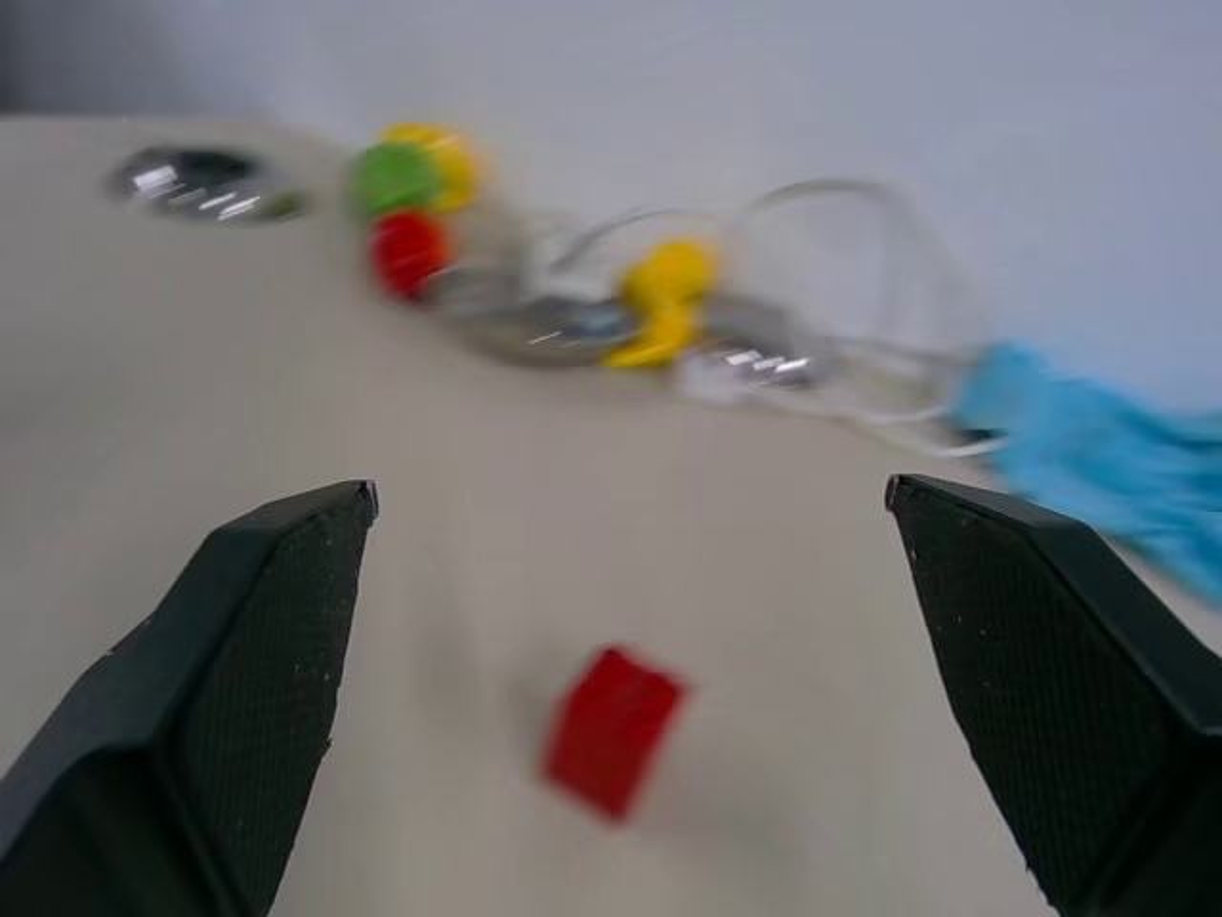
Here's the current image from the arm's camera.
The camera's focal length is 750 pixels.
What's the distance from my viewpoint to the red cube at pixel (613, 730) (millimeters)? 215 mm.
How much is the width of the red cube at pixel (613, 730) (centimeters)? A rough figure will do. 3 cm.
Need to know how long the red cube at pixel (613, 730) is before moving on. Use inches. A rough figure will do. 2 in.
